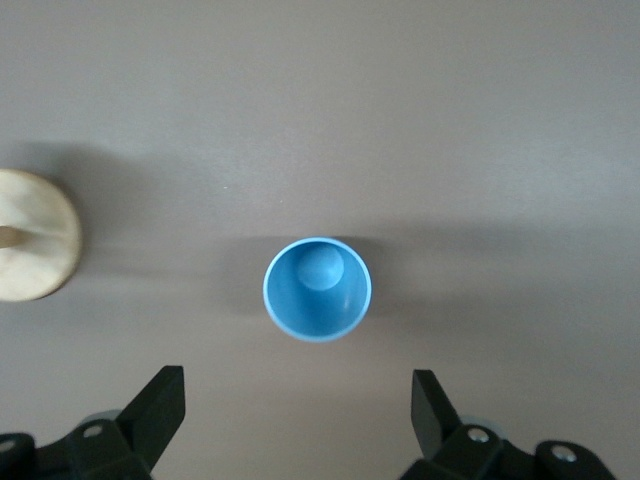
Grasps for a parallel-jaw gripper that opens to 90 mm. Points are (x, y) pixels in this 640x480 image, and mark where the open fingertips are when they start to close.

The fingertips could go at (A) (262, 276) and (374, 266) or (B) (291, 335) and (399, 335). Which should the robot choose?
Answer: A

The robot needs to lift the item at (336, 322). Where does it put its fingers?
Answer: [[264, 308], [374, 306]]

